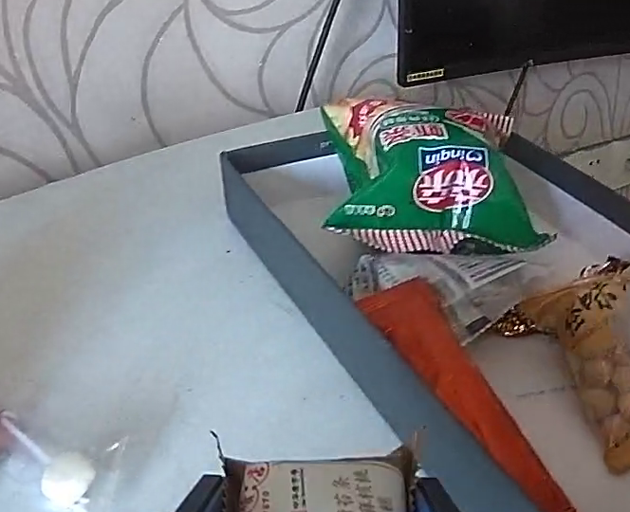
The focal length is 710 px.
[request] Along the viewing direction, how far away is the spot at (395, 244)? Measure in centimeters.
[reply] About 31.8 cm.
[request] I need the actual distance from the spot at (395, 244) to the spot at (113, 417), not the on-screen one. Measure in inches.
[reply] About 5.7 in.
